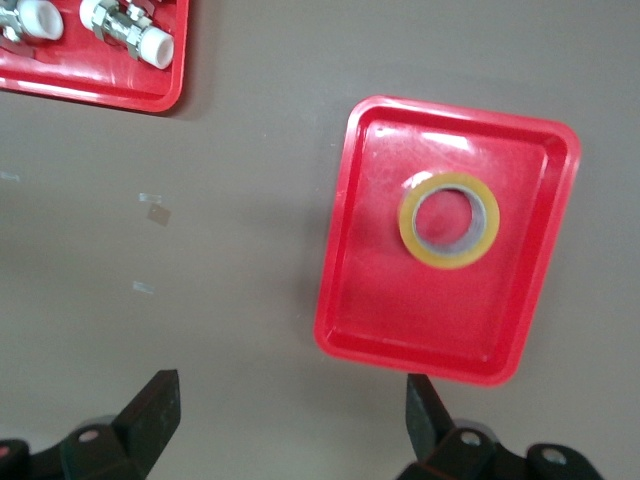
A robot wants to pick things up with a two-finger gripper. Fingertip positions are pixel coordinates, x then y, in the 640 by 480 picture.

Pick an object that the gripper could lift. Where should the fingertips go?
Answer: [[457, 202], [481, 172]]

